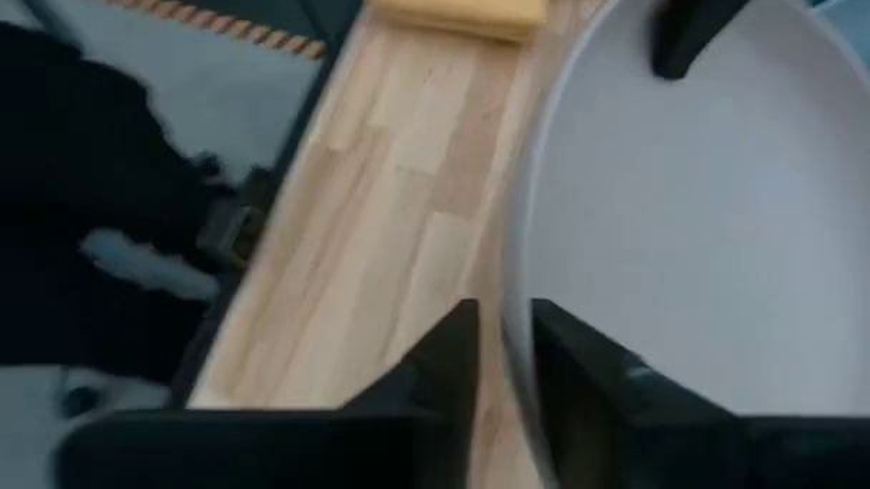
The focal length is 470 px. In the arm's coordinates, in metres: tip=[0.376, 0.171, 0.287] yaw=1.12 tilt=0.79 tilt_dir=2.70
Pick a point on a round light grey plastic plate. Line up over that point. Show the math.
Round light grey plastic plate: at (713, 225)
Where the gripper would land: (505, 311)
Error right in the picture ≈ 0.076 m
Error up in the picture ≈ 0.039 m
Picture right, in the arm's axes = (cos(yaw), sin(yaw)) = (cos(1.12), sin(1.12)) = (0.436, 0.900)
Picture up, in the arm's axes = (-sin(yaw), cos(yaw)) = (-0.900, 0.436)
Move = error right × picture right + error up × picture up = 0.076 × (0.436, 0.900) + 0.039 × (-0.900, 0.436) = (-0.002, 0.085) m
Target = tip + move = (0.376, 0.171) + (-0.002, 0.085) = (0.374, 0.256) m
Distance to move = √((-0.002)² + 0.085²) = 0.085 m
Lined up before moving (within 0.02 m)? 0.085 ≥ 0.02, so no
